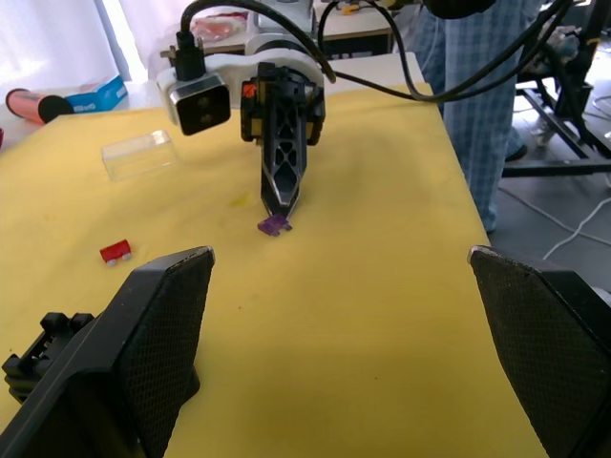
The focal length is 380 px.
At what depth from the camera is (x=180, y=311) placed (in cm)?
7.8

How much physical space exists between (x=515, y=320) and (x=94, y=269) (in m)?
0.253

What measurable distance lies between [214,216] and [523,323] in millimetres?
235

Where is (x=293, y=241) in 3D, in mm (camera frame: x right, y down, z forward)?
(-8, 8, 244)

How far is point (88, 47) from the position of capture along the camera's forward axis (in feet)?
3.435

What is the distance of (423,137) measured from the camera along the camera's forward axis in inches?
13.57

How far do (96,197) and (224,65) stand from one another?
0.167 meters

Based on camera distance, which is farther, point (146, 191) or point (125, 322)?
point (146, 191)

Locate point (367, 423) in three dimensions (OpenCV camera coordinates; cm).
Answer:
(2.4, 7.5, 14.5)

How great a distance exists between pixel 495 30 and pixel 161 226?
870 millimetres

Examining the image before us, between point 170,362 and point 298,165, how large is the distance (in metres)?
0.199

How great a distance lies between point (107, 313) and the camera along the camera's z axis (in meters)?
0.066

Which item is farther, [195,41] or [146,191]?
[146,191]

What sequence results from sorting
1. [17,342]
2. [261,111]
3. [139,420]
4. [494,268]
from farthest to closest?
[261,111], [17,342], [494,268], [139,420]

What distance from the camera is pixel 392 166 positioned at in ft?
1.009

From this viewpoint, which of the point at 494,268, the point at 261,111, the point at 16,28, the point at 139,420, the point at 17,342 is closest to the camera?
the point at 139,420

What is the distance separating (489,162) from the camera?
1042 millimetres

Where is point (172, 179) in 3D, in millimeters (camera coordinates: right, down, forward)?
(-120, -45, 340)

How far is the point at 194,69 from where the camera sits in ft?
0.857

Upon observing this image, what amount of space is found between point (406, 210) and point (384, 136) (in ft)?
0.411

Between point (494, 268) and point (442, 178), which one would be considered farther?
point (442, 178)

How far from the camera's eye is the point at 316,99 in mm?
285

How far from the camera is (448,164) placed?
300mm
